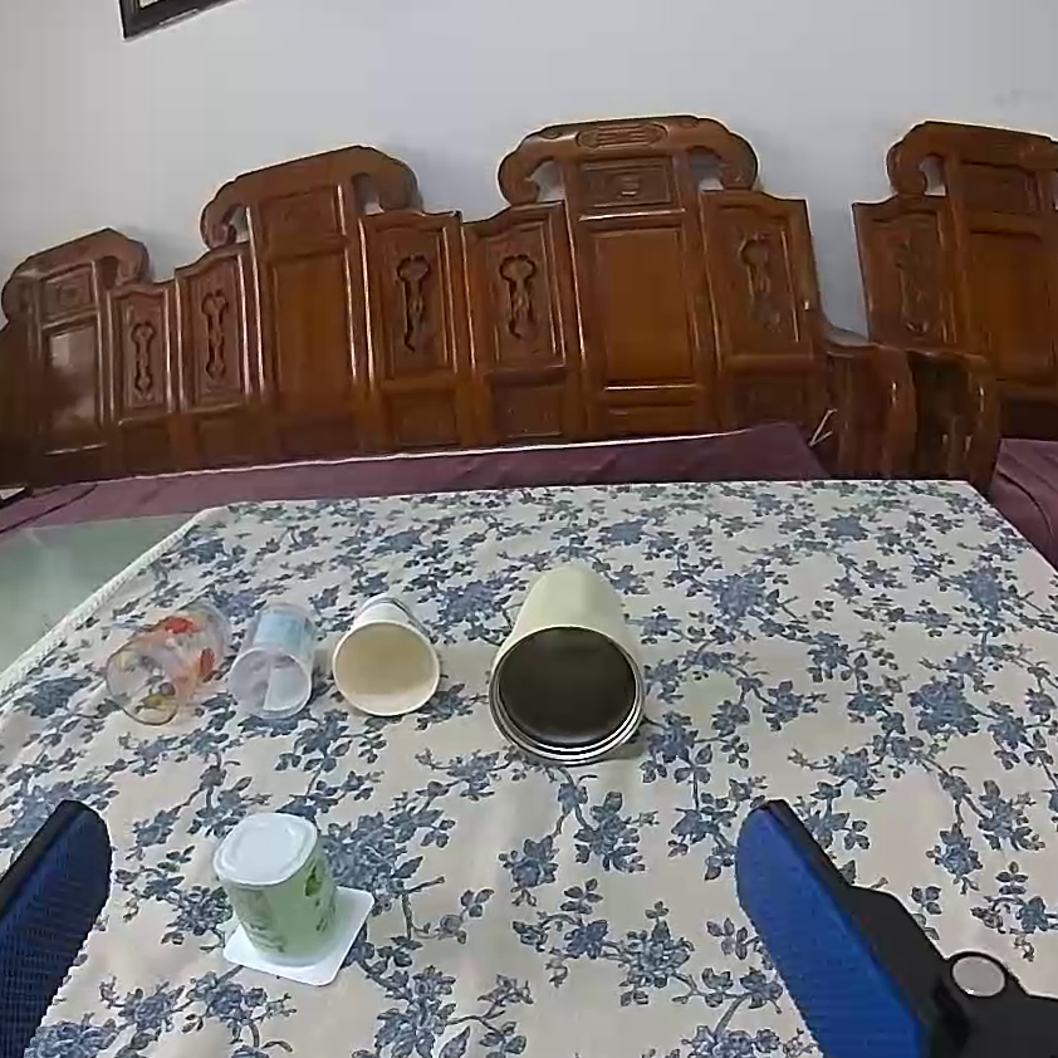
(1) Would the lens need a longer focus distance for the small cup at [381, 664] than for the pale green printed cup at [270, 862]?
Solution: Yes.
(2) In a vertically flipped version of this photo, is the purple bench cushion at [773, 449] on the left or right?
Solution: Right.
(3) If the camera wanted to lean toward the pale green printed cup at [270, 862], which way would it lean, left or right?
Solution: Left.
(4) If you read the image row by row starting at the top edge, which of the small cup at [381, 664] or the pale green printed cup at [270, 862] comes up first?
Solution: The small cup.
